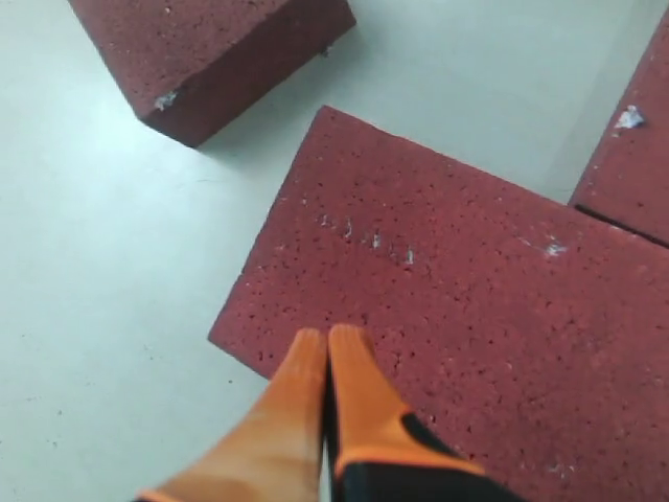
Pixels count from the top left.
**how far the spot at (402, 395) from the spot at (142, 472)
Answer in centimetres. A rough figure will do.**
17 centimeters

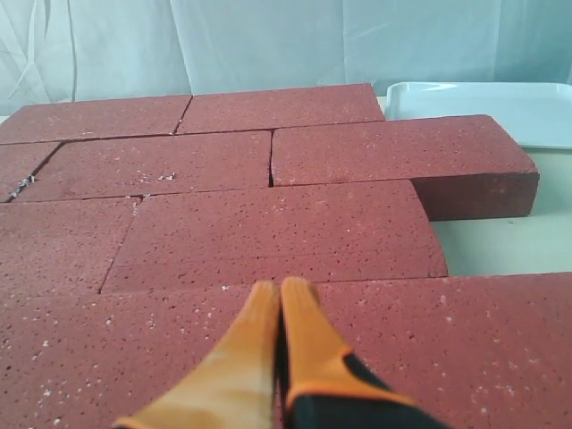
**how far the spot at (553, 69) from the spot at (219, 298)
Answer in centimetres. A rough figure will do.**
65 centimeters

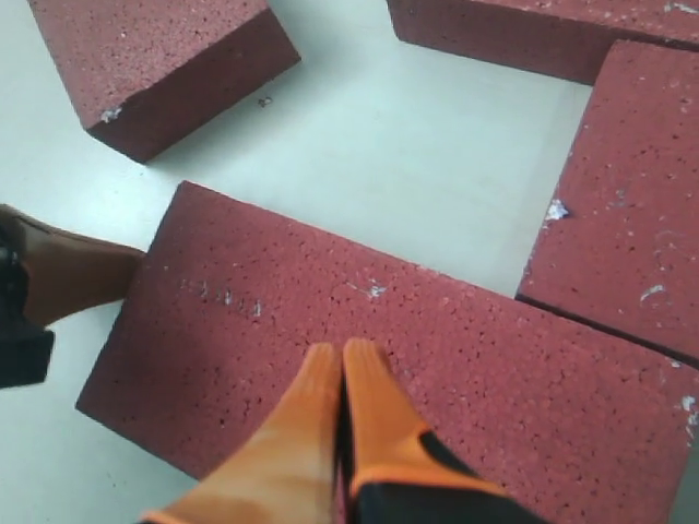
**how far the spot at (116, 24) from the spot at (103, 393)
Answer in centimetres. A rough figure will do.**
19 centimeters

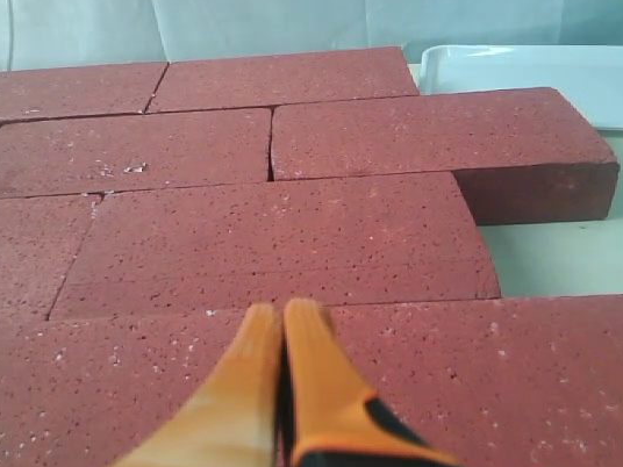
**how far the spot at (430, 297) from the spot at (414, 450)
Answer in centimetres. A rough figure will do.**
23 centimeters

